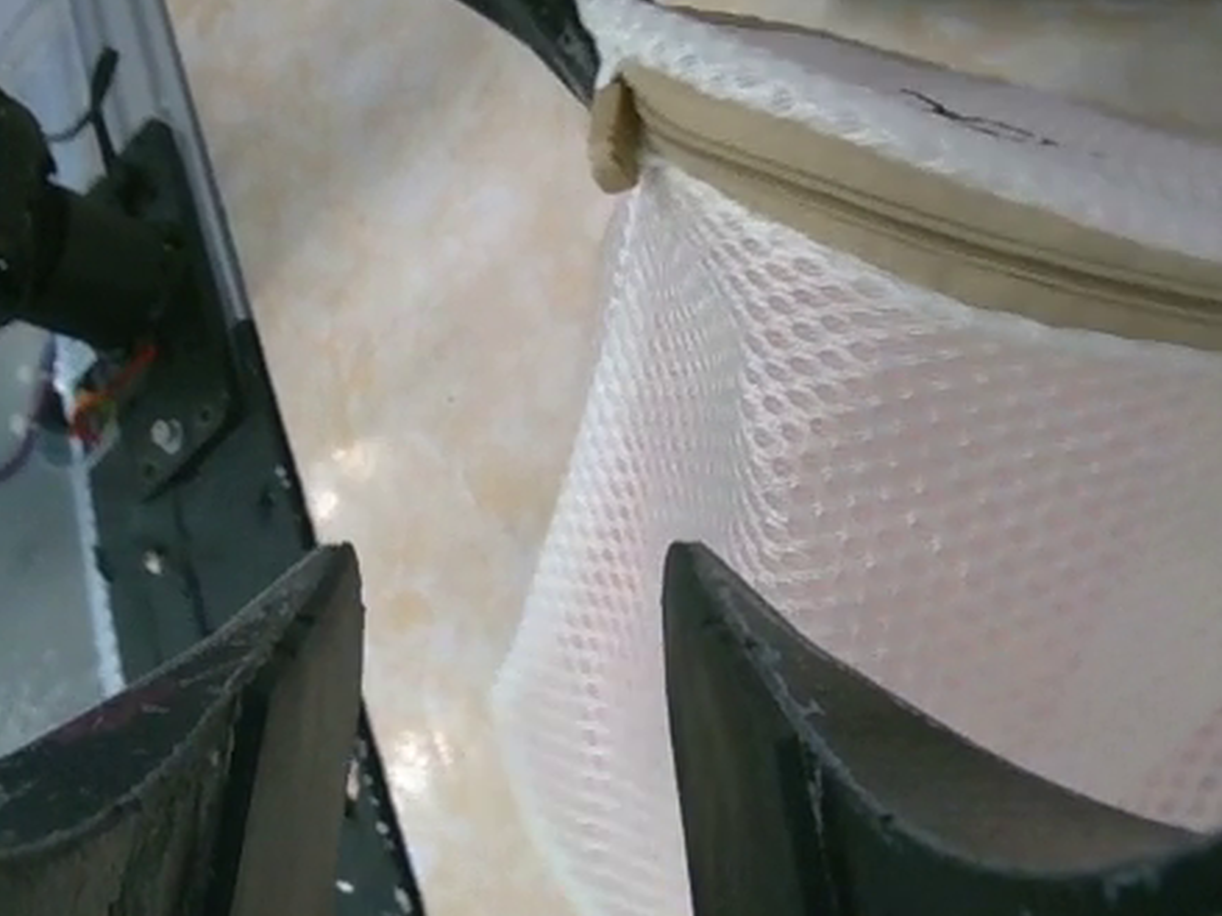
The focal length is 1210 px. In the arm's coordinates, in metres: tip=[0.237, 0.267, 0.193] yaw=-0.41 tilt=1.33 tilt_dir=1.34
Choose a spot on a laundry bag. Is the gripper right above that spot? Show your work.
Laundry bag: pixel (1014, 338)
Spot straight below the gripper: (974, 730)
Error right in the image ≈ 0.058 m
Error up in the image ≈ 0.025 m
Image right, in the arm's axes = (cos(yaw), sin(yaw)) = (cos(-0.41), sin(-0.41)) = (0.917, -0.399)
Image up, in the arm's axes = (-sin(yaw), cos(yaw)) = (0.399, 0.917)
Move = error right * image right + error up * image up = 0.058 * (0.917, -0.399) + 0.025 * (0.399, 0.917) = (0.063, 0.000) m
Target = tip + move = (0.237, 0.267) + (0.063, 0.000) = (0.300, 0.267) m
Length of the move = sqrt(0.063^2 + 0.000^2) = 0.063 m
Lined up (within 0.02 m)? 0.063 >= 0.02, so no
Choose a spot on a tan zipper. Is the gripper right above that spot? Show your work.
Tan zipper: pixel (956, 240)
Spot straight below the gripper: (974, 730)
Error right in the image ≈ 0.055 m
Error up in the image ≈ 0.035 m
Image right, in the arm's axes = (cos(yaw), sin(yaw)) = (cos(-0.41), sin(-0.41)) = (0.917, -0.399)
Image up, in the arm's axes = (-sin(yaw), cos(yaw)) = (0.399, 0.917)
Move = error right * image right + error up * image up = 0.055 * (0.917, -0.399) + 0.035 * (0.399, 0.917) = (0.064, 0.010) m
Target = tip + move = (0.237, 0.267) + (0.064, 0.010) = (0.301, 0.277) m
Length of the move = sqrt(0.064^2 + 0.010^2) = 0.065 m
Lined up (within 0.02 m)? 0.065 >= 0.02, so no
